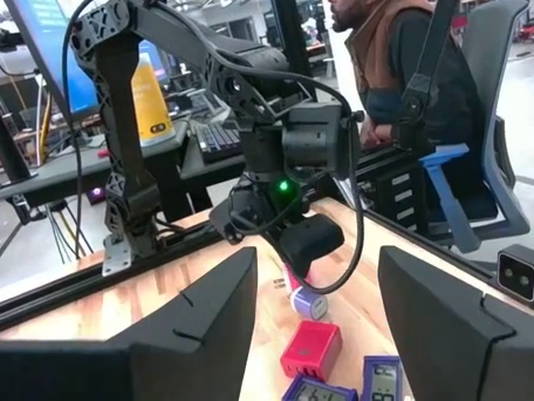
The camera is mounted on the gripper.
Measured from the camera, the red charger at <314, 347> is 15.0 inches away.
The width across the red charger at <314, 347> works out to 1.9 inches.
